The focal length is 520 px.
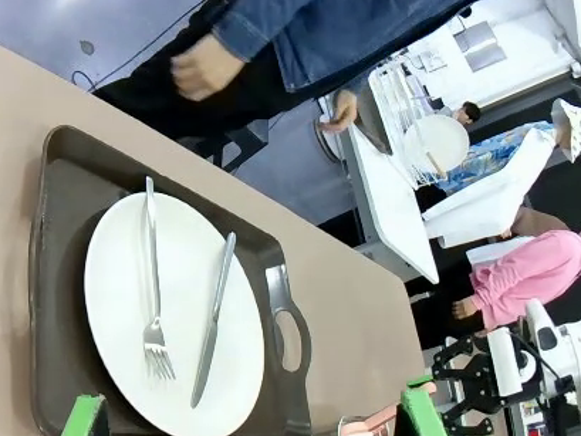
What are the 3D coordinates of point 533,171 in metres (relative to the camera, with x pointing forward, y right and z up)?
(1.920, 0.976, 0.201)

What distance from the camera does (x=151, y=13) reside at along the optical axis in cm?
262.6

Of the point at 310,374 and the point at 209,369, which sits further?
the point at 310,374

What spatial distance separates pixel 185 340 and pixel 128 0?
248.4 cm

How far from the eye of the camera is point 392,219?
150.6 centimetres

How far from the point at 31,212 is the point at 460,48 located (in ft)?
15.513

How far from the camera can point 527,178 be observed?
1908 mm

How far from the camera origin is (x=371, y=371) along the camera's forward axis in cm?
89.8

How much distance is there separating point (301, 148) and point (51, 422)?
10.063 feet

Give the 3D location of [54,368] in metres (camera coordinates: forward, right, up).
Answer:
(0.358, -0.182, -0.115)

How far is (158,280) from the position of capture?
18.85 inches

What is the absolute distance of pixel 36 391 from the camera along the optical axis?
0.317m

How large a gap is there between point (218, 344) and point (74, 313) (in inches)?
6.96

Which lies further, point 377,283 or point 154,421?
point 377,283

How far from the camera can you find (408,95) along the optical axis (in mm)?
2166

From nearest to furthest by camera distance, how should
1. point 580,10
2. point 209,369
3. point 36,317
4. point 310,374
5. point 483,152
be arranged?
point 36,317 → point 209,369 → point 310,374 → point 483,152 → point 580,10

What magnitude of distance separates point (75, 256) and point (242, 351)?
0.220m

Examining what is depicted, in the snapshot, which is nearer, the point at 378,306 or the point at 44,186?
the point at 44,186

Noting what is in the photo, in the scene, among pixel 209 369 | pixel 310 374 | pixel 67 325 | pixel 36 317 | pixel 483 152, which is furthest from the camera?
pixel 483 152

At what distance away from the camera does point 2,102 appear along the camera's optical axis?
409 millimetres

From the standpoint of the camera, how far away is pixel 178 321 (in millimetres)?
490

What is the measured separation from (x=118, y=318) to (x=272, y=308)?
278 millimetres

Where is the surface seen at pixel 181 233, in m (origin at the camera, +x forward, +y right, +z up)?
(0.544, -0.117, -0.016)
